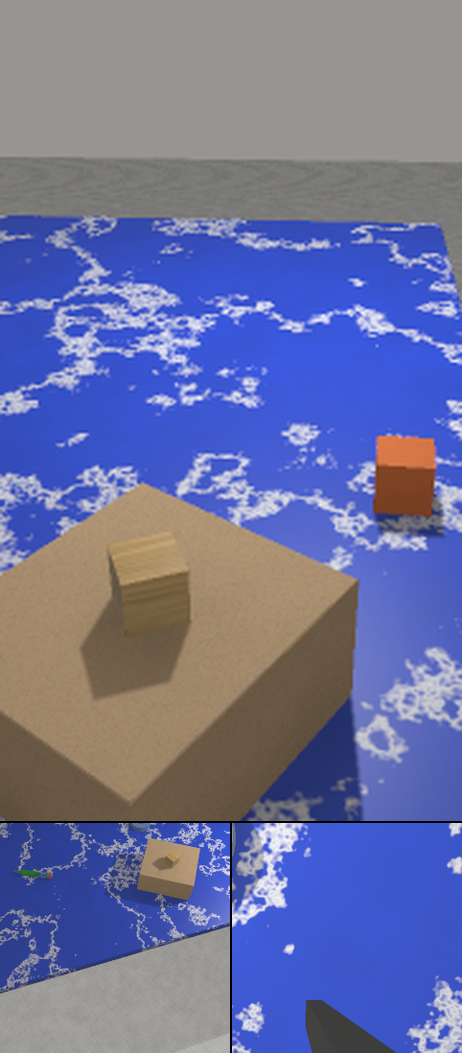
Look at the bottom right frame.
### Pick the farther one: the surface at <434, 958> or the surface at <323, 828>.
the surface at <434, 958>

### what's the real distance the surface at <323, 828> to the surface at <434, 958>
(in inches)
5 in

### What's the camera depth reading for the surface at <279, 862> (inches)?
8 in

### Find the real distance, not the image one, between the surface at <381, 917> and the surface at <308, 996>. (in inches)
3 in

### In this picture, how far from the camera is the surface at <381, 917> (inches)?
9 in

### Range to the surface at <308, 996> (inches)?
9 in

